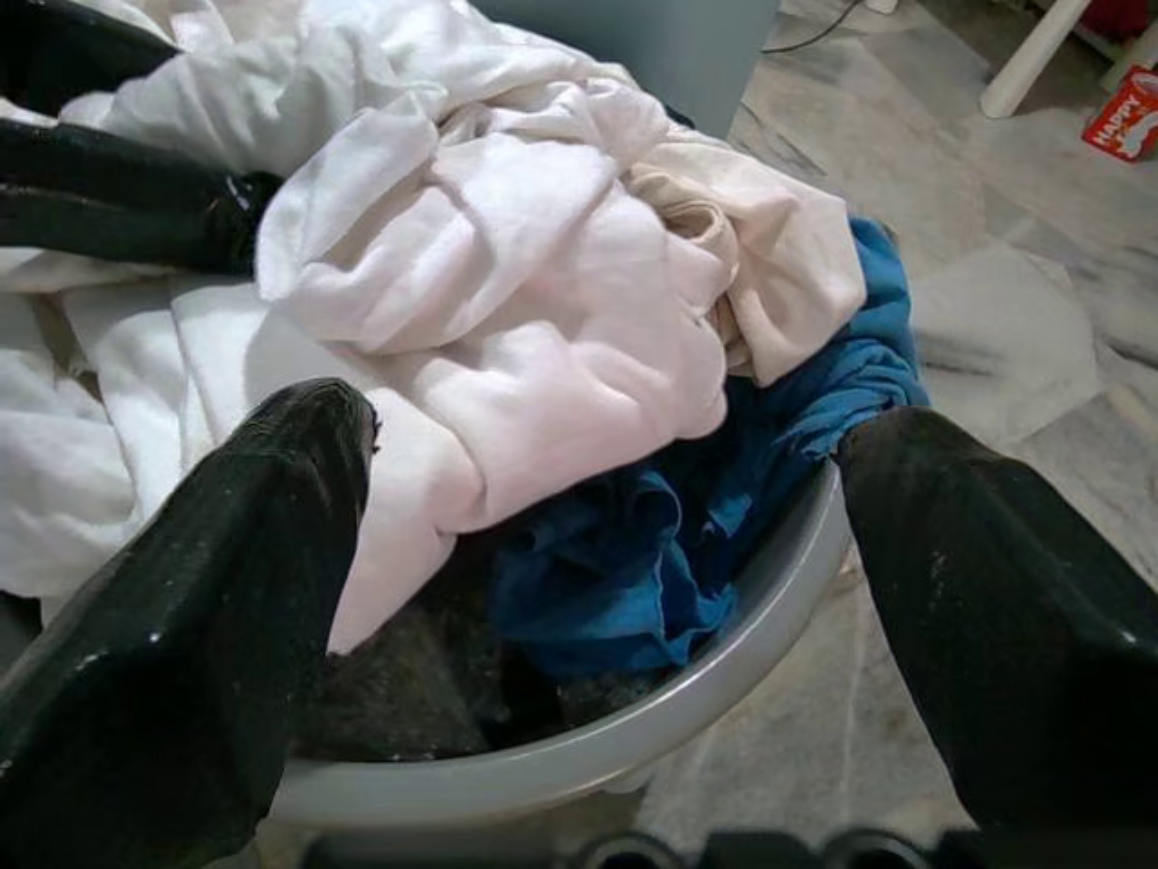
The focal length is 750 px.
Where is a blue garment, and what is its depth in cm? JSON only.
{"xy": [612, 574], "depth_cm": 23.5}
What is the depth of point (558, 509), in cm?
23.1
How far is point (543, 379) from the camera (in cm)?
18.6
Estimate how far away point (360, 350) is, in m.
0.179
